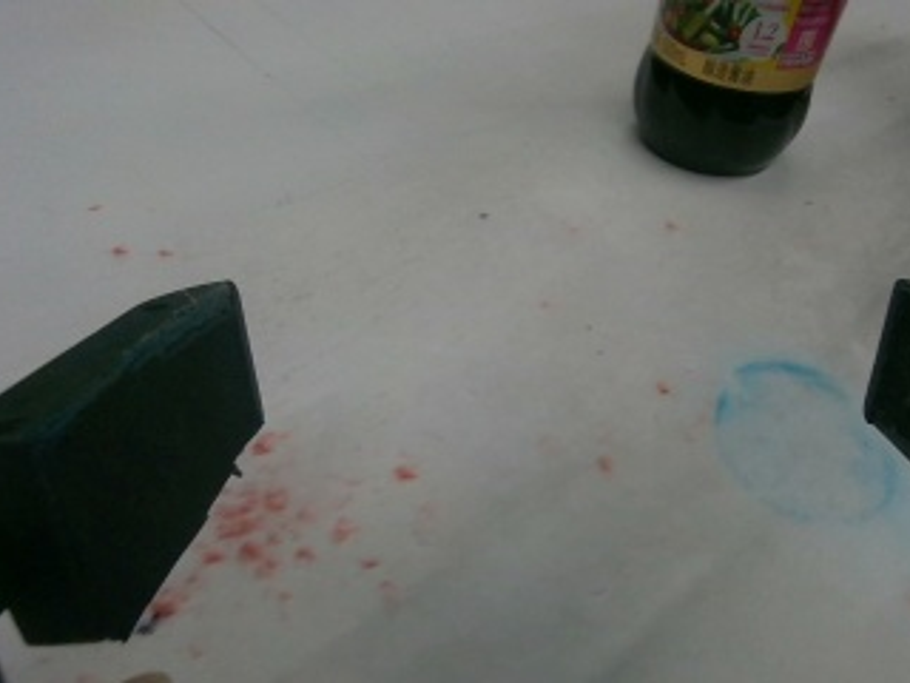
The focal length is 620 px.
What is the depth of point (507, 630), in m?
0.12
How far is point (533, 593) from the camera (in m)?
0.12
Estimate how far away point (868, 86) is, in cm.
31.3
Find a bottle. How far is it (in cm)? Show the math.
Location: (737, 86)
Edge pixels: (635, 88), (811, 88)
Apparent span = 811 - 635 = 176 px
Real span: about 6.3 cm
Depth = focal length * real span / apparent span = 620 * 6.3 / 176 = 22.2 cm
